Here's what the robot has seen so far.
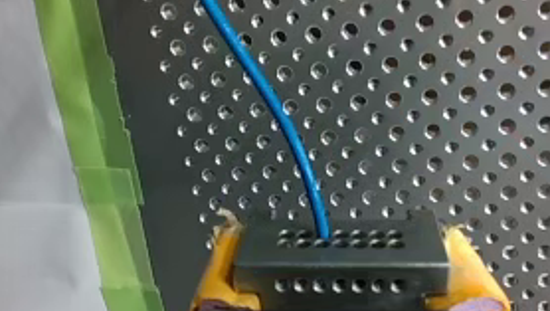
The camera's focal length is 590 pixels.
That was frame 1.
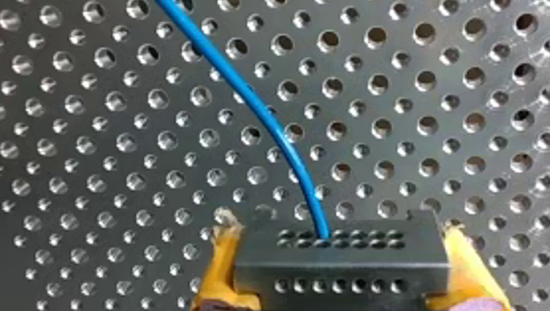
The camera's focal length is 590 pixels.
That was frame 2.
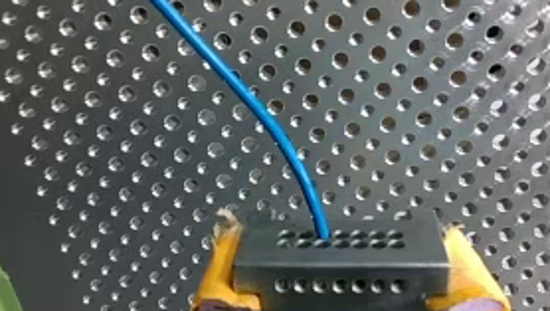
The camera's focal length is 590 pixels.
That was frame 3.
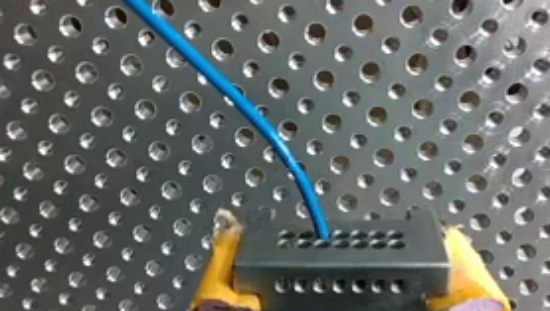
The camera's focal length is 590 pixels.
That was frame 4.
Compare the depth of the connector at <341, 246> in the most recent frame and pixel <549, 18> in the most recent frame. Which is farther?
pixel <549, 18> in the most recent frame
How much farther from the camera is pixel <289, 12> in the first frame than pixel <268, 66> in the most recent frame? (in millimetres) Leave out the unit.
68
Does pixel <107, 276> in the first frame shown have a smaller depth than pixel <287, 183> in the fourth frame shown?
No.
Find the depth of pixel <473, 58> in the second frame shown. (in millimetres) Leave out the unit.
242
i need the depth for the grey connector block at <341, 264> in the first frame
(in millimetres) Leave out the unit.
112
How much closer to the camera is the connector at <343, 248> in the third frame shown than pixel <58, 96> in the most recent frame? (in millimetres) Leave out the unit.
148
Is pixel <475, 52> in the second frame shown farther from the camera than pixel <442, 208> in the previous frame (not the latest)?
No.
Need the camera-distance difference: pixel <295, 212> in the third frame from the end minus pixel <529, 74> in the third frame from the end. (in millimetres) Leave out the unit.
42
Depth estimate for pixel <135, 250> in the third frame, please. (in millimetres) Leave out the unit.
383
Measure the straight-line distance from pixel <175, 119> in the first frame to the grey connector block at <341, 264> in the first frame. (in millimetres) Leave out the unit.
269
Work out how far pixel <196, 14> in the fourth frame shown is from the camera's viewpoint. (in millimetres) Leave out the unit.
251
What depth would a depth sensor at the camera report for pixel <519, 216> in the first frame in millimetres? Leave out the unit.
336
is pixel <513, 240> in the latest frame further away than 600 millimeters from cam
No.
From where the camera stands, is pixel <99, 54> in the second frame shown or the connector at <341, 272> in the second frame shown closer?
connector at <341, 272> in the second frame shown
